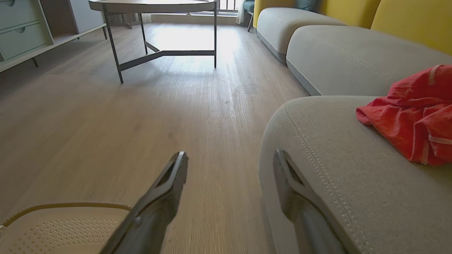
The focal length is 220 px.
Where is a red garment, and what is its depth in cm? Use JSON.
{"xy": [438, 116], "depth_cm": 25.8}
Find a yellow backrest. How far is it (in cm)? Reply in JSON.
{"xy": [442, 14], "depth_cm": 98.8}
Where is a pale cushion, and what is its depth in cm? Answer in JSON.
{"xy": [421, 214], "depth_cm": 21.9}
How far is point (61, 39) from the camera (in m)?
1.589
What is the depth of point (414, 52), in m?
0.801
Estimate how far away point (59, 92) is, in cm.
125.8
